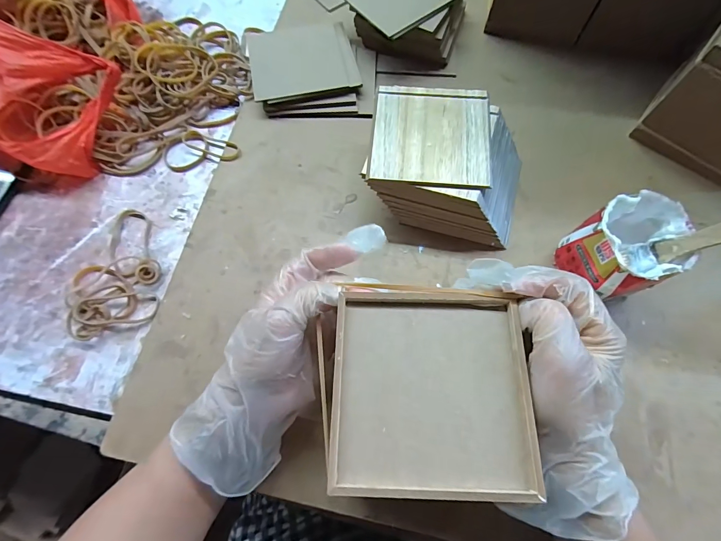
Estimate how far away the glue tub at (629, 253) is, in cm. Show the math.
Edges: (557, 268), (685, 210)
True span ≈ 11.9 cm
Span in pixels = √((685 - 557)² + (268 - 210)²) = 141 px
Focal length ≈ 360 px
Depth = focal length · true span / span in pixels = 360 · 11.9 / 141 = 30.4 cm
